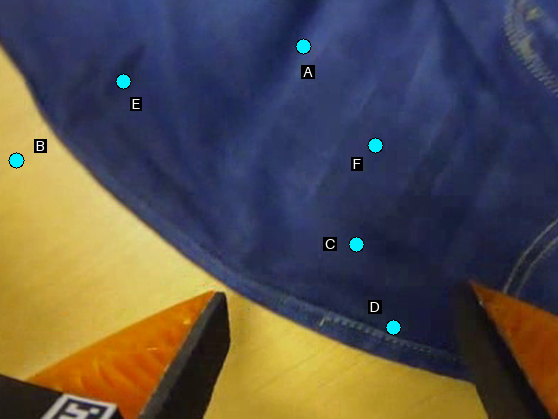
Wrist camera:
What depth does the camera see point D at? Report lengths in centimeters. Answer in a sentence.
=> The depth is 18.9 centimetres.
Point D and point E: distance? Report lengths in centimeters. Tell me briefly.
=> Around 16.8 centimetres, point to point.
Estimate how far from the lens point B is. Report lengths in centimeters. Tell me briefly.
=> 19.0 centimetres.
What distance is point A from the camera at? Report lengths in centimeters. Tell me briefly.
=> Roughly 19.0 centimetres from the viewpoint.
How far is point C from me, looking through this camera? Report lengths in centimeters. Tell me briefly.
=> 18.7 centimetres or so.
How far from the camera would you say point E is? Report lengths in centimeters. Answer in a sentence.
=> The depth is 18.8 centimetres.
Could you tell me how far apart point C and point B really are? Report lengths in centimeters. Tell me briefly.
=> Best guess: 16.0 centimetres.
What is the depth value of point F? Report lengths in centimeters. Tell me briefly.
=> Somewhere near 18.9 centimetres.
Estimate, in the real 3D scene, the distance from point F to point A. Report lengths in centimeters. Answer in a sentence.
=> I get 6.0 centimetres.
